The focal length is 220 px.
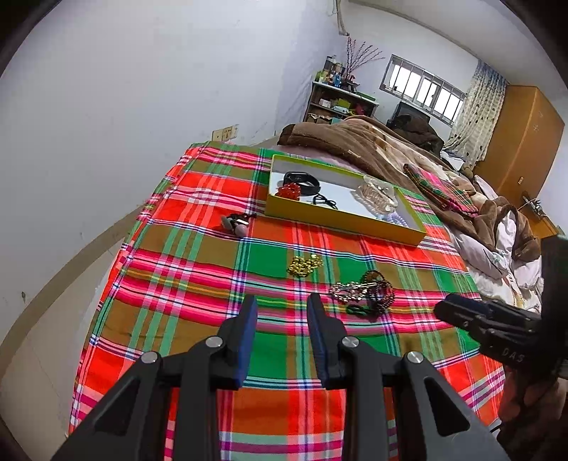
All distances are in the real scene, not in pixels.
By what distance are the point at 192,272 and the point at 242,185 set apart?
7.18 inches

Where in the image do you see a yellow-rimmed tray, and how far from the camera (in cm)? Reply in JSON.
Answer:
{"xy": [337, 222], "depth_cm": 30.3}

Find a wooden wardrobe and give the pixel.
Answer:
(522, 135)

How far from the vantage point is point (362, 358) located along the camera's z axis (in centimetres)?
6.7

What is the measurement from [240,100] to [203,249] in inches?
49.54

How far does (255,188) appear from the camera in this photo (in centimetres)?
34.5

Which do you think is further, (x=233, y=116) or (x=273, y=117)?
(x=273, y=117)

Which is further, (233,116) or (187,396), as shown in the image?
(233,116)

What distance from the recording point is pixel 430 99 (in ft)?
5.645

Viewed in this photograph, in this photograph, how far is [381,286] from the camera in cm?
24.4

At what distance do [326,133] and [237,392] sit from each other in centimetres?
66.4

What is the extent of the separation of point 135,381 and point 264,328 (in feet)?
0.465

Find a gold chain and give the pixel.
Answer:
(304, 266)

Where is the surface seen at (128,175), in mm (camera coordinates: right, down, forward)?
(-623, -279, 703)

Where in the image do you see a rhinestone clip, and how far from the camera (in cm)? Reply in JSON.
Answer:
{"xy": [350, 291], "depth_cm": 23.8}

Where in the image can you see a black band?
(302,181)

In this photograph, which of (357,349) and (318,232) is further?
(318,232)

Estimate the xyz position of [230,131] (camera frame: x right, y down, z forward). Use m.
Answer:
(-0.312, -0.694, 1.201)

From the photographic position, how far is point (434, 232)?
396 mm

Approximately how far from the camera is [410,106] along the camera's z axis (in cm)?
183.7

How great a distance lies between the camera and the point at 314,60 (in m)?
1.608

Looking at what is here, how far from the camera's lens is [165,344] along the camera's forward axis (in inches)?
5.94
